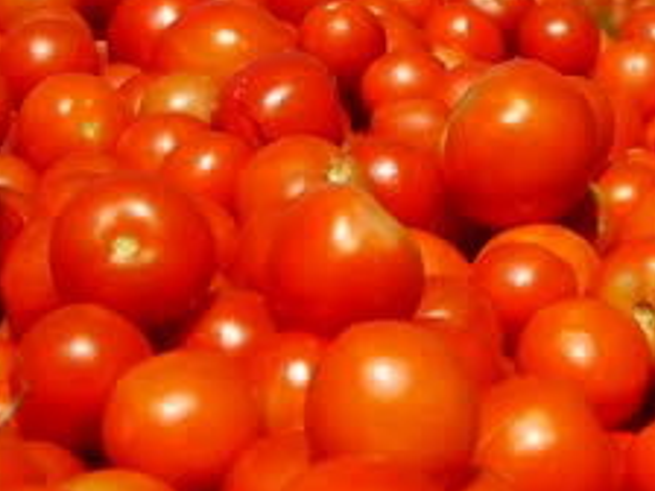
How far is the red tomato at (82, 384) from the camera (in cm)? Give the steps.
Endpoints: (85, 303), (85, 450)
True size ≈ 5.4 cm
Apparent size = 450 - 303 = 147 px
Focal length ≈ 1620 px
Depth = focal length · true size / apparent size = 1620 · 5.4 / 147 = 59.5 cm
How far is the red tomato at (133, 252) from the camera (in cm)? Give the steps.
Endpoints: (49, 251), (217, 251)
True size ≈ 6.4 cm
Apparent size = 217 - 49 = 168 px
Depth = focal length · true size / apparent size = 1620 · 6.4 / 168 = 61.7 cm
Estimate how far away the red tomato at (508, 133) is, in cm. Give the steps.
Endpoints: (517, 59), (517, 225)
True size ≈ 7.4 cm
Apparent size = 225 - 59 = 166 px
Depth = focal length · true size / apparent size = 1620 · 7.4 / 166 = 72.2 cm
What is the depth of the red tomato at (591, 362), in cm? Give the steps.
Endpoints: (524, 326), (645, 400)
True size ≈ 5.7 cm
Apparent size = √((645 - 524)² + (400 - 326)²) = 142 px
Depth = focal length · true size / apparent size = 1620 · 5.7 / 142 = 65.0 cm
